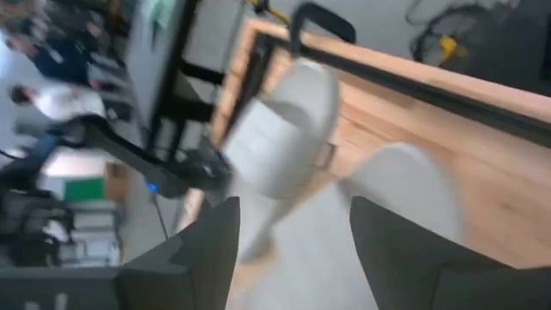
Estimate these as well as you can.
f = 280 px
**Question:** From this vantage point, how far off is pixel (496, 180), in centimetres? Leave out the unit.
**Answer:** 28.8

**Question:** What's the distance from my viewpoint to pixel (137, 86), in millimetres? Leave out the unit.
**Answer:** 1032

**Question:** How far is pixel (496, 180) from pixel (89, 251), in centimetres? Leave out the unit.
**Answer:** 727.2

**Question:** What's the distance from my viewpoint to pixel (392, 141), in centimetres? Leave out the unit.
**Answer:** 38.1

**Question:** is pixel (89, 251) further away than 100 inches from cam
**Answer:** Yes

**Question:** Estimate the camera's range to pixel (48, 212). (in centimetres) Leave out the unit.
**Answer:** 37.5

